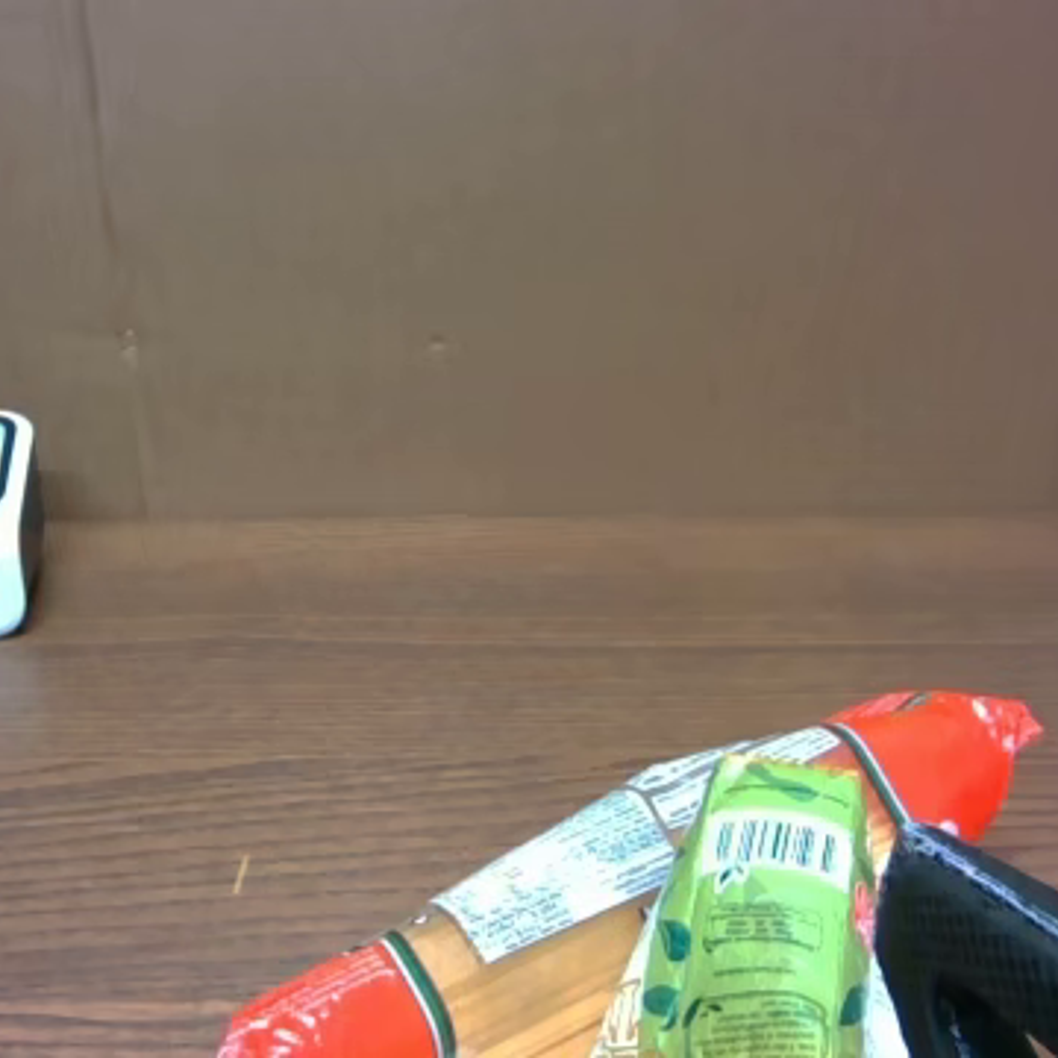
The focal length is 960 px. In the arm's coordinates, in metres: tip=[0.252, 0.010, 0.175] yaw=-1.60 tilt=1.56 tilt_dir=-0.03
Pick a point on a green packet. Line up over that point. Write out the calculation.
Green packet: at (750, 918)
Going straight down, the gripper lands: below the image
Error right in the image: about 0.077 m
Error up in the image: about 0.090 m
Image right, in the arm's axes = (cos(yaw), sin(yaw)) = (cos(-1.60), sin(-1.60)) = (-0.029, -1.000)
Image up, in the arm's axes = (-sin(yaw), cos(yaw)) = (1.000, -0.029)
Move = error right * image right + error up * image up = 0.077 * (-0.029, -1.000) + 0.090 * (1.000, -0.029) = (0.088, -0.080) m
New position = tip + move = (0.252, 0.010) + (0.088, -0.080) = (0.340, -0.070) m
Length of the move = sqrt(0.088^2 + (-0.080)^2) = 0.119 m
Already lined up (within 0.02 m)? 0.119 >= 0.02, so no
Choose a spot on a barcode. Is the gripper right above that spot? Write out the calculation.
Barcode: at (783, 850)
Going straight down, the gripper lands: below the image
Error right in the image: about 0.090 m
Error up in the image: about 0.107 m
Image right, in the arm's axes = (cos(yaw), sin(yaw)) = (cos(-1.60), sin(-1.60)) = (-0.029, -1.000)
Image up, in the arm's axes = (-sin(yaw), cos(yaw)) = (1.000, -0.029)
Move = error right * image right + error up * image up = 0.090 * (-0.029, -1.000) + 0.107 * (1.000, -0.029) = (0.104, -0.093) m
New position = tip + move = (0.252, 0.010) + (0.104, -0.093) = (0.356, -0.083) m
Length of the move = sqrt(0.104^2 + (-0.093)^2) = 0.140 m
Lined up (within 0.02 m)? 0.140 >= 0.02, so no
